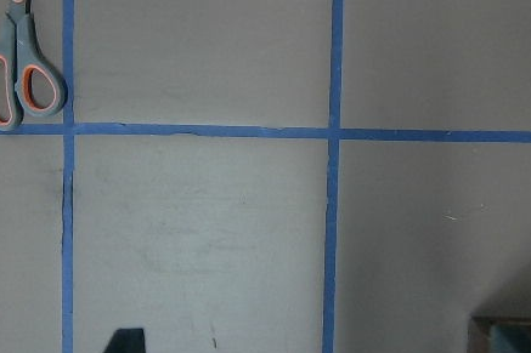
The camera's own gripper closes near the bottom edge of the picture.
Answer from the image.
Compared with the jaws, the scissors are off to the left.
